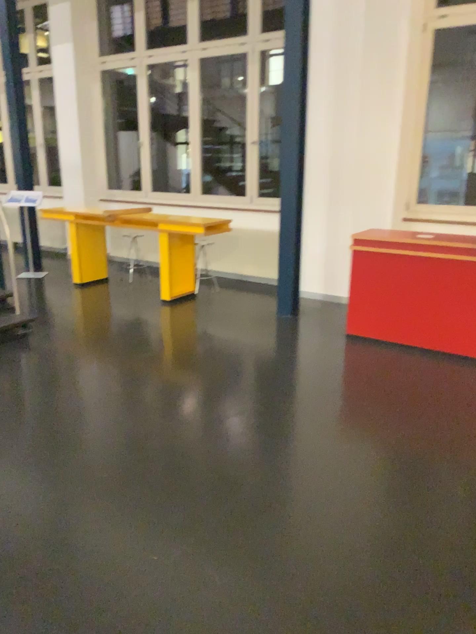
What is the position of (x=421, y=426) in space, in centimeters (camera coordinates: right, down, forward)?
(105, 66, 297)

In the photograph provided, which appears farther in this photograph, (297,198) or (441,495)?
(297,198)

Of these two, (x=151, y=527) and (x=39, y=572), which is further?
(x=151, y=527)

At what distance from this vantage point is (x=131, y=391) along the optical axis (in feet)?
11.2

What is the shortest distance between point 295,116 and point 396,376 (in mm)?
2525

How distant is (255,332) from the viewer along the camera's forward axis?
4531 mm

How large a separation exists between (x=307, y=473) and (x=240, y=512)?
0.44m

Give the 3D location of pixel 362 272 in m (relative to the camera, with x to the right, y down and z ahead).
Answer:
(1.04, -0.31, 4.36)

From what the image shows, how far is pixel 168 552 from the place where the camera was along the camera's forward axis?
6.59 feet

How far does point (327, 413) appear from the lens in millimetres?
3121

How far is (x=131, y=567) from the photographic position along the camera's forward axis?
1.93 m

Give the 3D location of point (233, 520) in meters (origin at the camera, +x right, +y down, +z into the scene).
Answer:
(-0.02, 0.88, 2.19)

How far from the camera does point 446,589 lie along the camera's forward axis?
6.03 feet

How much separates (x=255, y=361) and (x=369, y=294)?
1184mm

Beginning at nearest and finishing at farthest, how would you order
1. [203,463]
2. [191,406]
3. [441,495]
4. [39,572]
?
[39,572], [441,495], [203,463], [191,406]

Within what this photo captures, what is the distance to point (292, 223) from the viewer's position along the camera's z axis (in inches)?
194

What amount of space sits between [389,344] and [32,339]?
2955mm

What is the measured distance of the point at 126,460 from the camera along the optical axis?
8.59 ft

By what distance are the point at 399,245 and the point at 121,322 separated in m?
2.52

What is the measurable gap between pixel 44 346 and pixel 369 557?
3.07 m

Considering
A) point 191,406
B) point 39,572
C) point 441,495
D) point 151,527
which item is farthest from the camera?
point 191,406

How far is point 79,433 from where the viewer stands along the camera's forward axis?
2875mm

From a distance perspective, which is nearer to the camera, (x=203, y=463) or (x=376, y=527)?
(x=376, y=527)
